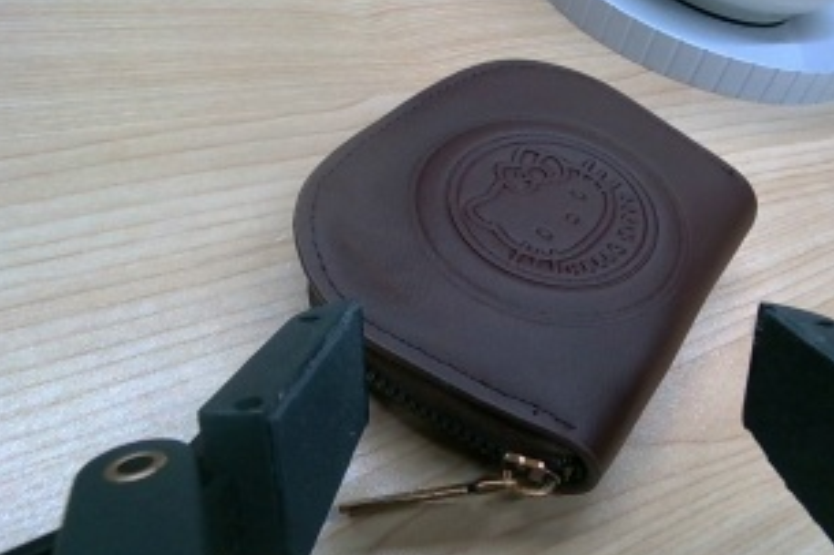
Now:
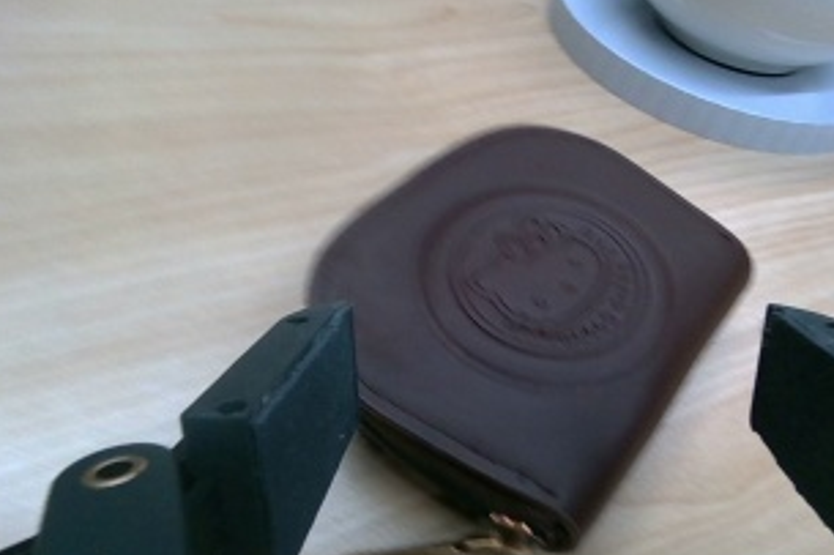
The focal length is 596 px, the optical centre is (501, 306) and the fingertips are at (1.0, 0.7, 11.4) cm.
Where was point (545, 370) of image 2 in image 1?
[555, 301]
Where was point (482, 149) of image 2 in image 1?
[474, 81]
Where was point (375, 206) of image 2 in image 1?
[365, 139]
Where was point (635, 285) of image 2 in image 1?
[643, 218]
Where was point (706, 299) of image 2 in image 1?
[715, 232]
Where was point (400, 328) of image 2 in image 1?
[398, 260]
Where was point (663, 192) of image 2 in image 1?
[664, 128]
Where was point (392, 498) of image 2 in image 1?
[397, 439]
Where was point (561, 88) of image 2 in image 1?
[546, 36]
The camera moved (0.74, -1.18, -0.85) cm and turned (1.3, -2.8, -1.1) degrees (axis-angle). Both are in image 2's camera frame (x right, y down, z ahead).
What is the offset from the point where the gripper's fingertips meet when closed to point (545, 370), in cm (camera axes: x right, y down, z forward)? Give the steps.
In image 1: (555, 301)
Lens distortion: small
Corrected for the turn = (555, 301) rotated by (-1.3, 2.8, 1.1) degrees = (584, 316)
Parallax in y = 316 - 370 = -54 px
Pixels from centre = 316 - 306 = 10 px
Depth = (focal length * move down - pixels from centre * move ahead) / parallax = (596 * (-1.18) - 10 * (-0.85)) / (-54) = (-703.28 - (-8.5)) / (-54) = -694.78 / (-54) = 12.9 cm
Right of the camera = (x - centre x) * depth / focal length = (545 - 501) * 12.9 / 596 = 1.0 cm
Down from the camera = (y - centre y) * depth / focal length = (370 - 306) * 12.9 / 596 = 1.4 cm
Offset = (right, down, depth) - fingertips = (1.0, 1.4, 12.9) - (1.0, 0.7, 11.4) = (0.0, 0.7, 1.5) cm
Is that point where the fingertips would close? maybe
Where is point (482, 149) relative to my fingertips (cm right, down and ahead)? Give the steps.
In image 1: (474, 81)
Lens distortion: small
Corrected for the turn = (474, 81) rotated by (-1.3, 2.8, 1.1) degrees = (507, 96)
Parallax in y = 96 - 149 = -53 px
Pixels from centre = 96 - 306 = -210 px
Depth = (focal length * move down - pixels from centre * move ahead) / parallax = (596 * (-1.18) - (-210) * (-0.85)) / (-53) = (-703.28 - 178.5) / (-53) = -881.78 / (-53) = 16.6 cm
Right of the camera = (x - centre x) * depth / focal length = (482 - 501) * 16.6 / 596 = -0.5 cm
Down from the camera = (y - centre y) * depth / focal length = (149 - 306) * 16.6 / 596 = -4.4 cm
Offset = (right, down, depth) - fingertips = (-0.5, -4.4, 16.6) - (1.0, 0.7, 11.4) = (-1.5, -5.1, 5.2) cm
Is that point where the fingertips would close? no
